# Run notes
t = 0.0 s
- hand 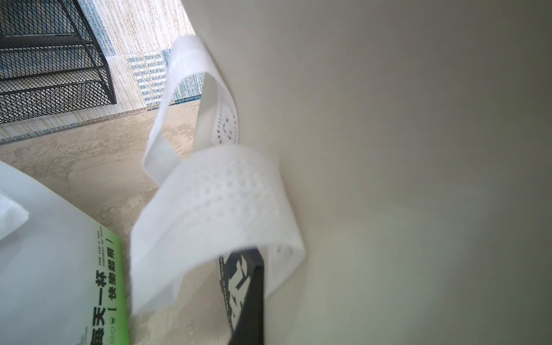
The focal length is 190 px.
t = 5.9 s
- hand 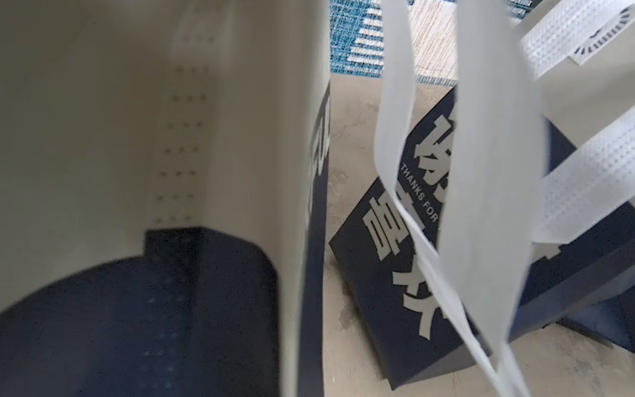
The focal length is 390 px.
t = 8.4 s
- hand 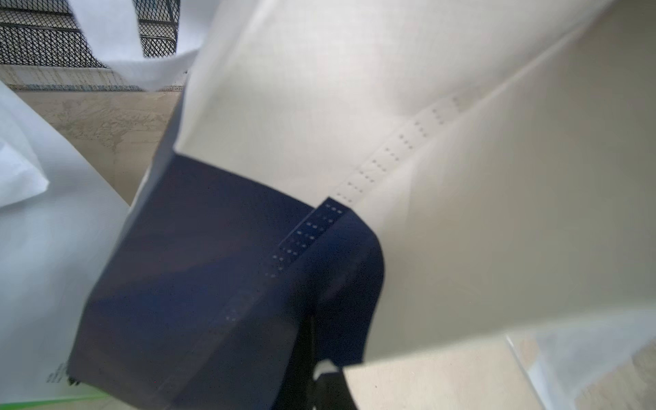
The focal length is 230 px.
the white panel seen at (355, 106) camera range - 5.1 cm
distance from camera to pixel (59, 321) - 11.4 cm
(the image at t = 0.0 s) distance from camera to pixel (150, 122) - 42.8 cm
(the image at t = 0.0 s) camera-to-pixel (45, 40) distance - 32.4 cm
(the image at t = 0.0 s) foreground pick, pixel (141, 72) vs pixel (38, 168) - pixel (38, 168)
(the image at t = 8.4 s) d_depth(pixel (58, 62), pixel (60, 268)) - 22.9 cm
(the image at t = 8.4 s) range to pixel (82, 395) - 12.6 cm
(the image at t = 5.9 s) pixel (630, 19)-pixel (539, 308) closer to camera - pixel (630, 19)
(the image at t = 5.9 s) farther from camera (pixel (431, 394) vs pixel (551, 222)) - pixel (431, 394)
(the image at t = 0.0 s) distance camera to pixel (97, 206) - 29.5 cm
